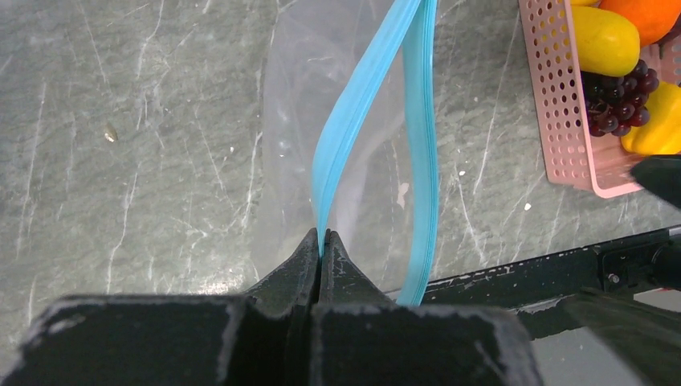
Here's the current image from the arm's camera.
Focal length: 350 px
How far off is the point at column 98, row 244 from whoever took this picture? Roughly is fine.
I'd estimate 0.39 meters.
How far off is the point at column 201, row 260 from whoever took this picture? Roughly is fine.
Maybe 0.41 meters.
Could you estimate how far the point at column 277, row 60 is from the camera? Roughly is fine.
It's roughly 0.40 meters from the lens.
Camera distance of the point at column 540, row 46? Roughly is fine.
Estimated at 0.41 meters.
Checking: how far is the point at column 68, row 257 from the point at column 403, row 122? Roughly is fine.
That's roughly 0.42 meters.
Under 0.2 meters from the camera, the point at column 68, row 257? Write 1 for yes and 0 for no.
0
